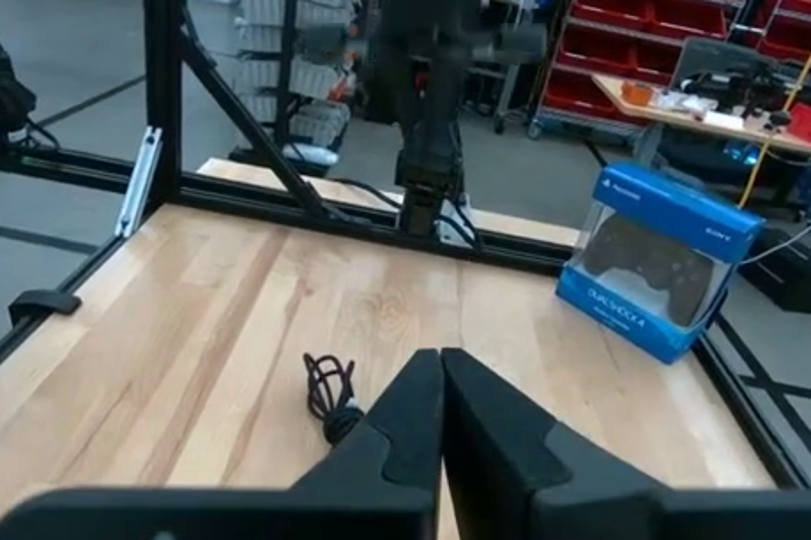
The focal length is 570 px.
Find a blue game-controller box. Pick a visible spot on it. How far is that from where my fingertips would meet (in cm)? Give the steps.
Where the fingertips would meet: pixel (431, 368), depth ≈ 10.9 cm
Blue game-controller box: pixel (666, 237), depth ≈ 64.1 cm
Ahead = object depth - fingertip depth = 64.1 - 10.9 = 53.2 cm
Right of the fingertips ≈ 31.9 cm
Down from the fingertips ≈ -5.7 cm
Total distance = sqrt(ahead^2 + right^2 + down^2) = sqrt(53.2^2 + 31.9^2 + (-5.7)^2) = 62.3 cm
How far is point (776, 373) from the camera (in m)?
2.164
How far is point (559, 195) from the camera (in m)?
3.349
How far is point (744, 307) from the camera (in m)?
2.583
